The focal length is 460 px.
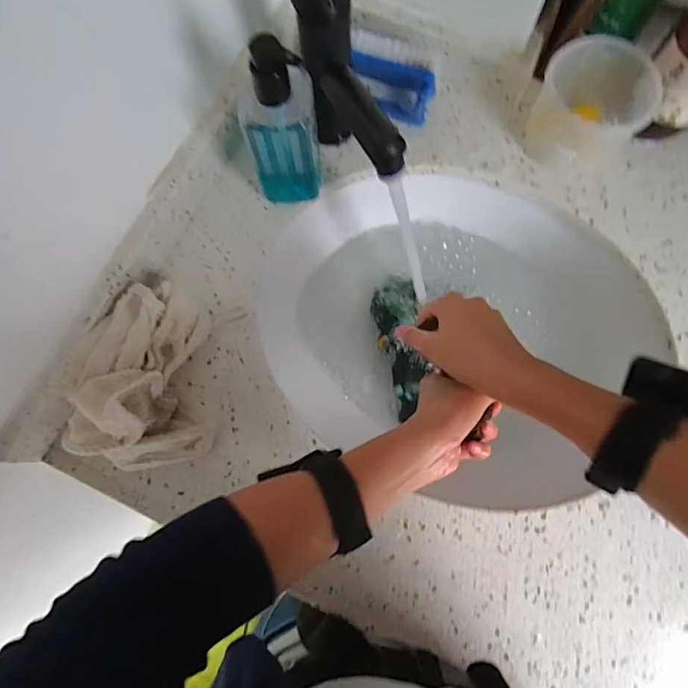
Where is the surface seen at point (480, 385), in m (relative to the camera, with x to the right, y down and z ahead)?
(0.100, 0.031, 0.337)

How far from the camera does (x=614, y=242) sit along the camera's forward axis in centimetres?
46.2

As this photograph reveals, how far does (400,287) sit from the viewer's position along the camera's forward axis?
21.90 inches

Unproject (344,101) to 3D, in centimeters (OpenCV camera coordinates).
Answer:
(0.0, -19.9, 37.5)

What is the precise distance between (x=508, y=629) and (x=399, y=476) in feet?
0.613

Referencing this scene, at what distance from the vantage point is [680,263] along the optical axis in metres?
0.449

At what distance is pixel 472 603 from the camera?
0.386 m

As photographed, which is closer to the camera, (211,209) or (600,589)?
(600,589)

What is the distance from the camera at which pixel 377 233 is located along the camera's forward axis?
1.919 feet

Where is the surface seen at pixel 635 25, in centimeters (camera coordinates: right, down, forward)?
(28.8, -31.5, 45.4)

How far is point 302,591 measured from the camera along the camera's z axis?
392 mm

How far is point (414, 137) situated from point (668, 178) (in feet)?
0.857

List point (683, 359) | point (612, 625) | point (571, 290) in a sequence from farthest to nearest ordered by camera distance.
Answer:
1. point (571, 290)
2. point (683, 359)
3. point (612, 625)

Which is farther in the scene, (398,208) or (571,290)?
(571,290)

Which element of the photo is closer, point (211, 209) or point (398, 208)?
point (398, 208)

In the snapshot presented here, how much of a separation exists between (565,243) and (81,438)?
50.4 cm

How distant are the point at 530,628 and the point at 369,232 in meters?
0.445

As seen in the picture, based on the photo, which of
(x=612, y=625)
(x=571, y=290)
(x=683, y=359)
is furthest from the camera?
(x=571, y=290)

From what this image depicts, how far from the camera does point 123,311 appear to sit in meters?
0.405

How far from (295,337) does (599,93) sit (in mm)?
405

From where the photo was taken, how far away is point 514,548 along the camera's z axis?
39.4 centimetres

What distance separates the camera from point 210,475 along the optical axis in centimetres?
41.4

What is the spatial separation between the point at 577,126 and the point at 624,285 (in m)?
0.163
